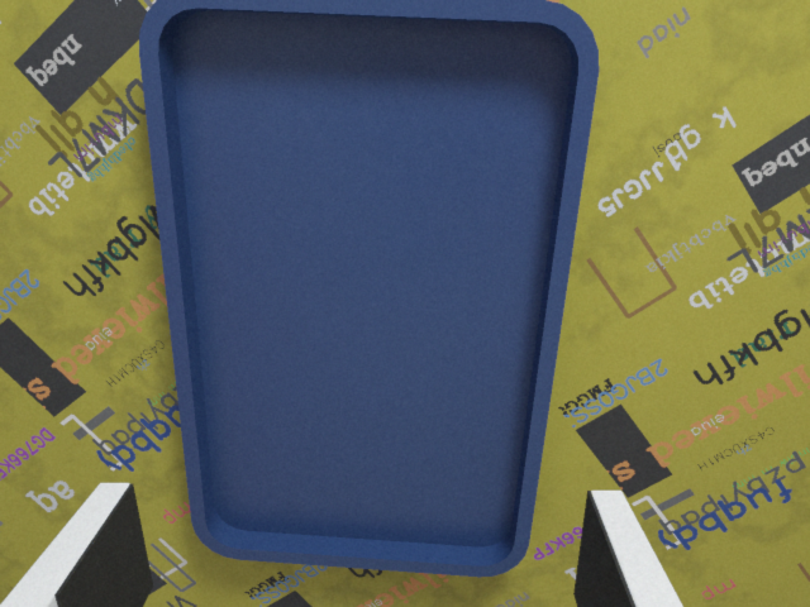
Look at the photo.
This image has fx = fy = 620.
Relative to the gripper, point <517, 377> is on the right.
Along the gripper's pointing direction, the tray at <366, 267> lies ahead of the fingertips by 12 cm.
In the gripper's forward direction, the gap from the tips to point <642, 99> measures 12 cm.
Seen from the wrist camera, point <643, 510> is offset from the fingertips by 10 cm to the right.
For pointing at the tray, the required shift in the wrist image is up.
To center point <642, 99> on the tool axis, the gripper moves 8 cm to the right and 7 cm up.
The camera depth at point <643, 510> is 25 cm.
